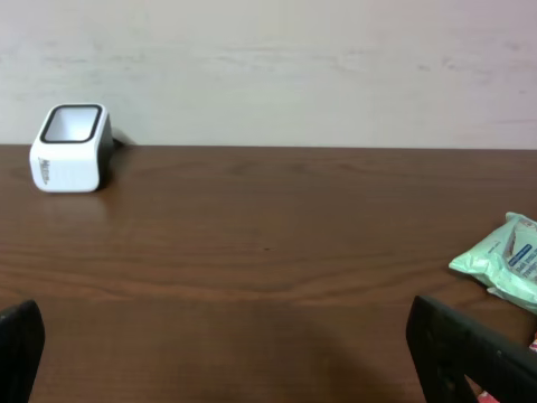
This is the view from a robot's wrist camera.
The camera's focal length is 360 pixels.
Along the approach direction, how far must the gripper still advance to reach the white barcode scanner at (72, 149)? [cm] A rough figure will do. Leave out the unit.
37

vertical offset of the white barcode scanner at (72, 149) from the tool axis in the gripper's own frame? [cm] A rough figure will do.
6 down

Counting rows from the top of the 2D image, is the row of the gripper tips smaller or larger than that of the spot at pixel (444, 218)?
larger

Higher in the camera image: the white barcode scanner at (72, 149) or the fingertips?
the white barcode scanner at (72, 149)

